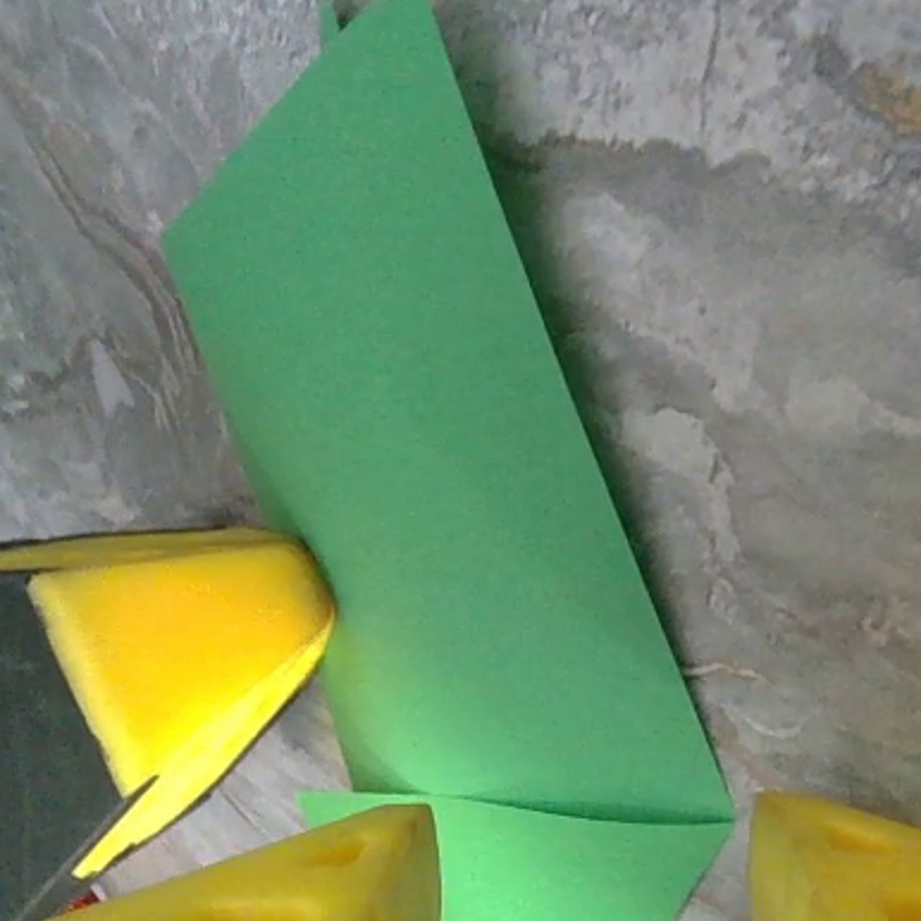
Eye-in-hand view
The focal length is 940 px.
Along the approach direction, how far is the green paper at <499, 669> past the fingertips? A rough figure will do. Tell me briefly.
35 millimetres forward.
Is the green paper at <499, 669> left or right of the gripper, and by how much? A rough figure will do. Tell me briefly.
Approximately 13 millimetres left.
